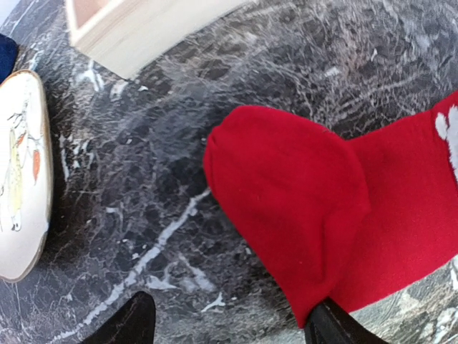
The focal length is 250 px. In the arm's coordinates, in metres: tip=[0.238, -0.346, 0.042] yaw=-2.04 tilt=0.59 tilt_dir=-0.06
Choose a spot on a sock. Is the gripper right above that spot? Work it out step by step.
Sock: at (351, 220)
Going straight down, the gripper lands at: (243, 278)
Offset right in the picture ≈ 0.053 m
Offset up in the picture ≈ 0.030 m
Picture right, in the arm's axes = (cos(yaw), sin(yaw)) = (cos(-2.04), sin(-2.04)) = (-0.452, -0.892)
Picture up, in the arm's axes = (-sin(yaw), cos(yaw)) = (0.892, -0.452)
Move = offset right × picture right + offset up × picture up = 0.053 × (-0.452, -0.892) + 0.030 × (0.892, -0.452) = (0.003, -0.061) m
New position = tip + move = (0.238, -0.346) + (0.003, -0.061) = (0.241, -0.407) m
Distance to move = √(0.003² + (-0.061)²) = 0.061 m
Lined up (within 0.02 m)? 0.061 ≥ 0.02, so no
